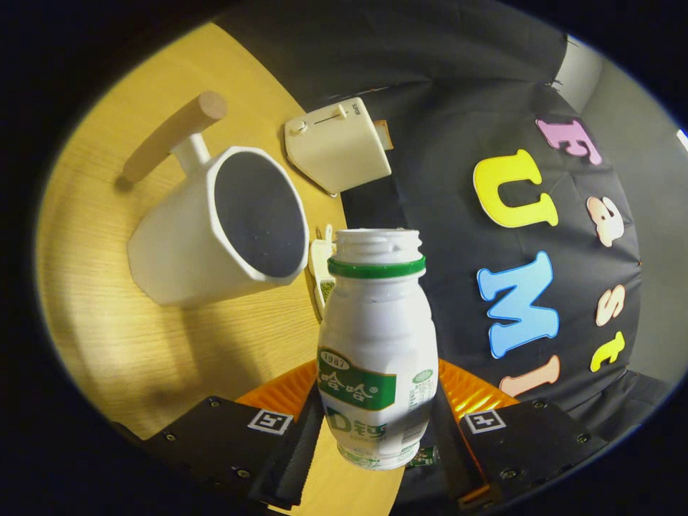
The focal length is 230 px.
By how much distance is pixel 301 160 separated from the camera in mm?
421

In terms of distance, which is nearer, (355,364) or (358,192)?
(355,364)

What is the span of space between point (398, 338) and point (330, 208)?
0.59 meters

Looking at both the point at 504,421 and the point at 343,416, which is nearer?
the point at 504,421

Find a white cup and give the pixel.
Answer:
(220, 228)

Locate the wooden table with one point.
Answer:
(131,343)

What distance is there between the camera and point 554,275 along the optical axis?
1.959ft

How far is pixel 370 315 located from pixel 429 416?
83mm

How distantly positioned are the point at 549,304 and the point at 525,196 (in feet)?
1.57

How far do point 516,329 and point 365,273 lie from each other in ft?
2.77

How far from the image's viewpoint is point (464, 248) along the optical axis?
0.70 meters

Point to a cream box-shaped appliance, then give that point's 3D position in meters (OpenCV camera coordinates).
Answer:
(337,147), at (-0.019, -0.238, 0.400)

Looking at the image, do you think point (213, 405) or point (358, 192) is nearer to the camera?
point (213, 405)

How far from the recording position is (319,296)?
1.304ft

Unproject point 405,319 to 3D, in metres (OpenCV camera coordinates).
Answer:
(0.023, 0.027, 0.084)

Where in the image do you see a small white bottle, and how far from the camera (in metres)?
[377,343], 0.081 metres

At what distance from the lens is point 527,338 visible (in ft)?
1.98

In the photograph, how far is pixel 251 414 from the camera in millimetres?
68

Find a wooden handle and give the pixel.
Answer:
[173,136]

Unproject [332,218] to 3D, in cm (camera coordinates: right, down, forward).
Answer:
(-3.4, -12.3, 62.5)

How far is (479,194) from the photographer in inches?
27.74

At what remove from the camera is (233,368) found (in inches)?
7.38
